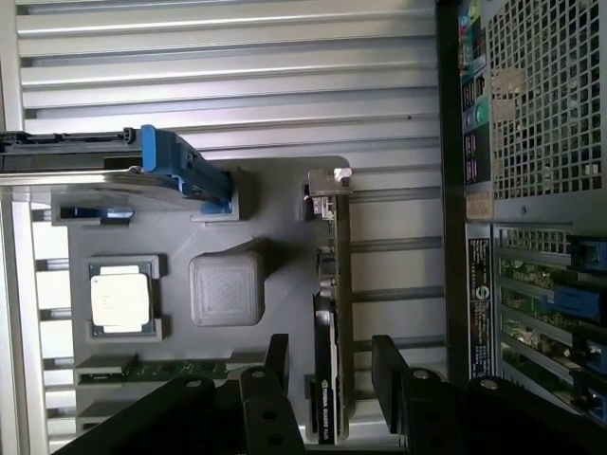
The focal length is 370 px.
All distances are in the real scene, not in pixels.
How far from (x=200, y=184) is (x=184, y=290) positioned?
132 millimetres

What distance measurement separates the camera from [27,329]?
0.964ft

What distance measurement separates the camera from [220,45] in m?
0.291

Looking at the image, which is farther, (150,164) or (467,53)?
(467,53)

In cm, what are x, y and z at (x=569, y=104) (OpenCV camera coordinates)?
(11.8, -5.6, 16.4)

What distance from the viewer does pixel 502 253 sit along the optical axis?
0.879ft

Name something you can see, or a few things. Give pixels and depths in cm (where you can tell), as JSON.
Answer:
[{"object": "blue-railed hard drive", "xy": [160, 175]}, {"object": "memory stick", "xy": [151, 369], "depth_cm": 27.4}]

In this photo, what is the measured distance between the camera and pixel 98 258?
27.5 cm

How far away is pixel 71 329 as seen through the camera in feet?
0.959

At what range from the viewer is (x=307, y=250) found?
28.8 centimetres

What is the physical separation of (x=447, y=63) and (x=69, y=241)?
0.315m

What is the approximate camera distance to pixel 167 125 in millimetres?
293

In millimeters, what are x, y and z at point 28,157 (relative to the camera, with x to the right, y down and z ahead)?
(-101, -27, 136)

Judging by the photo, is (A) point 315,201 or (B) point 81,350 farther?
(B) point 81,350

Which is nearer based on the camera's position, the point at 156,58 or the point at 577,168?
the point at 577,168

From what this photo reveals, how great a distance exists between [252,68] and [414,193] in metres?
0.161

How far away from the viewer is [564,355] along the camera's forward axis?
0.571 feet

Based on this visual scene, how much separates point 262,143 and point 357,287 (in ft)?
0.446
